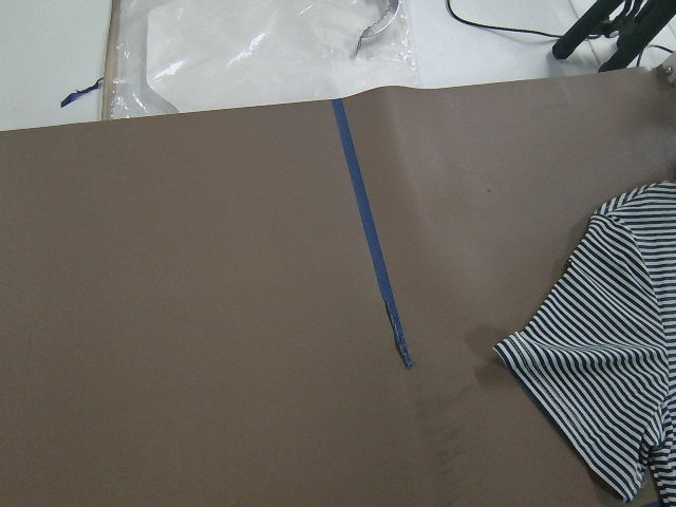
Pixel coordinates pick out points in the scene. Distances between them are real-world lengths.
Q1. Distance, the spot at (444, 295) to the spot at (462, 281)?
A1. The distance of the spot at (444, 295) from the spot at (462, 281) is about 21 mm.

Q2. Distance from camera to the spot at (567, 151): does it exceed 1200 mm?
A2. No

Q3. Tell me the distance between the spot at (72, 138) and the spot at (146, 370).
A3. The vector from the spot at (72, 138) to the spot at (146, 370) has a length of 207 mm.

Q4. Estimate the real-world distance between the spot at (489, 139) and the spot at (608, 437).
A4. The spot at (489, 139) and the spot at (608, 437) sit about 278 mm from each other.

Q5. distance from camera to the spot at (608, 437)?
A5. From the lens, the spot at (608, 437) is about 388 mm away.

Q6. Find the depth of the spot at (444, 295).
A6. Seen from the camera, the spot at (444, 295) lies at a depth of 411 mm.

